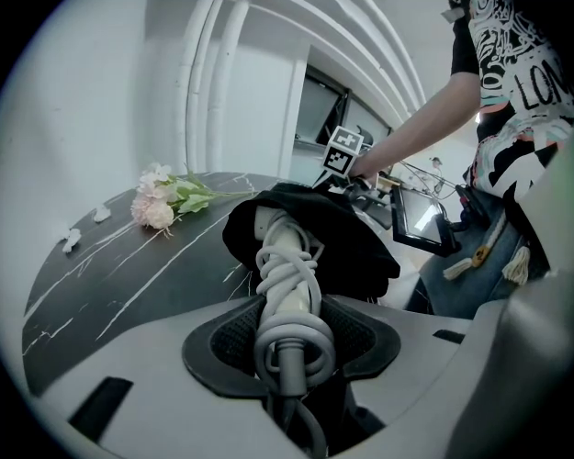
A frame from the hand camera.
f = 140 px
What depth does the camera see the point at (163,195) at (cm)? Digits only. 18.8
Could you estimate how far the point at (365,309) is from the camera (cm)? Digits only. 7.7
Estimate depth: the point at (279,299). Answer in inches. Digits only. 3.9
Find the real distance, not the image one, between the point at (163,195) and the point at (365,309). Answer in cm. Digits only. 30.3
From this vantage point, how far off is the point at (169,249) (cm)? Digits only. 16.2
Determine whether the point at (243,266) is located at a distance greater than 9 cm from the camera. yes
